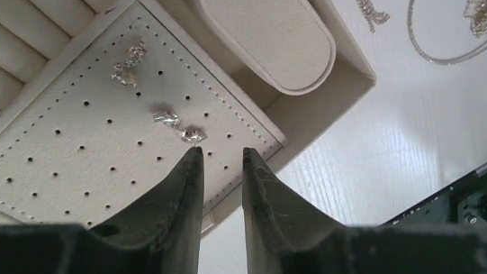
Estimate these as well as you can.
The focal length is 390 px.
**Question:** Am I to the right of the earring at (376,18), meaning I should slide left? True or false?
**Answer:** False.

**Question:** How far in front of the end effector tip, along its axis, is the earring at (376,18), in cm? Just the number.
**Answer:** 13.5

